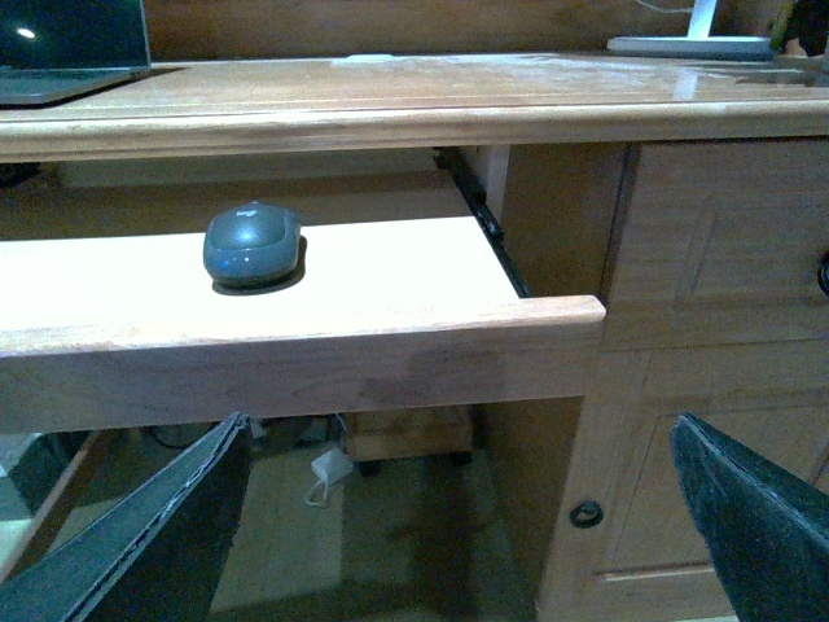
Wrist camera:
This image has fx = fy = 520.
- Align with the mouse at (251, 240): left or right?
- The answer is left.
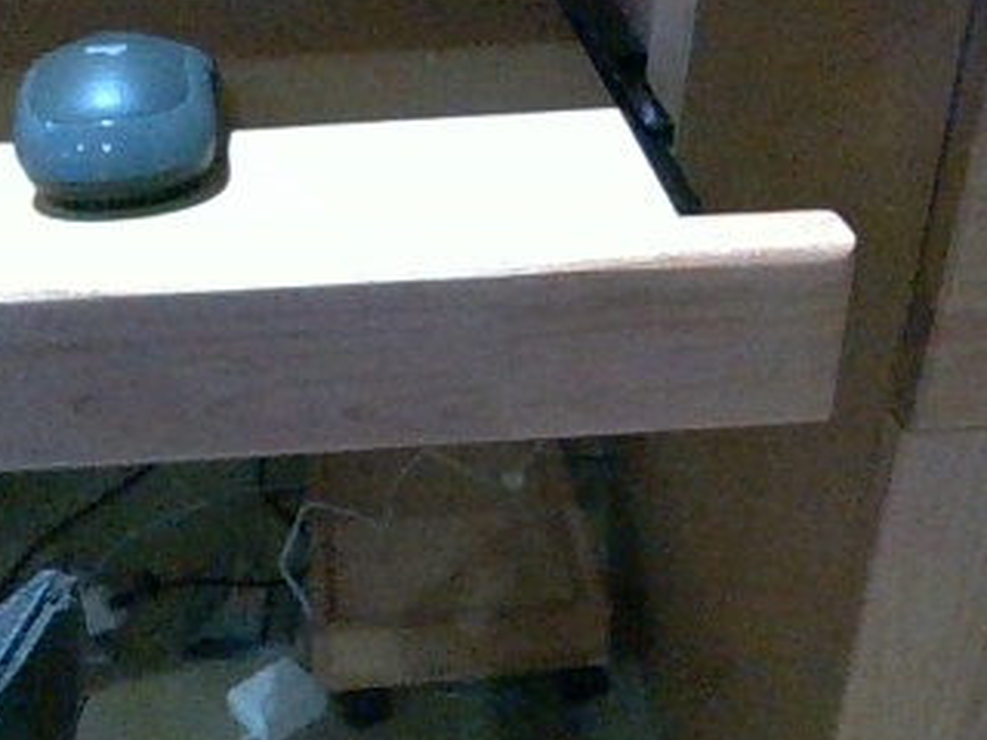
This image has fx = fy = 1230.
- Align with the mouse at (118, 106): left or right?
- The answer is left.
